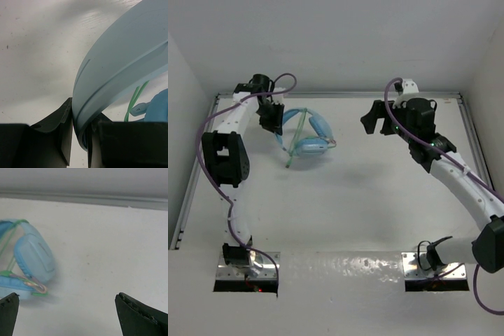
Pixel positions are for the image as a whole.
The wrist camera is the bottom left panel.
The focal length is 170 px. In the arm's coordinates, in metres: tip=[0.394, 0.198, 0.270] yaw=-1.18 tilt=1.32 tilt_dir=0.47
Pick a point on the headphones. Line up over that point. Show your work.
Headphones: at (29, 258)
Where the gripper would land: (105, 331)
Gap right in the picture ≈ -0.116 m
Gap up in the picture ≈ 0.127 m
Picture right, in the arm's axes = (cos(yaw), sin(yaw)) = (cos(-1.18), sin(-1.18)) = (0.381, -0.925)
Picture up, in the arm's axes = (-sin(yaw), cos(yaw)) = (0.925, 0.381)
Move = gap right * picture right + gap up * picture up = -0.116 * (0.381, -0.925) + 0.127 * (0.925, 0.381) = (0.073, 0.156) m
Target = tip + move = (0.394, 0.198) + (0.073, 0.156) = (0.467, 0.354) m
Distance to move = sqrt(0.073^2 + 0.156^2) = 0.172 m
Already lined up (within 0.02 m)? 0.172 >= 0.02, so no
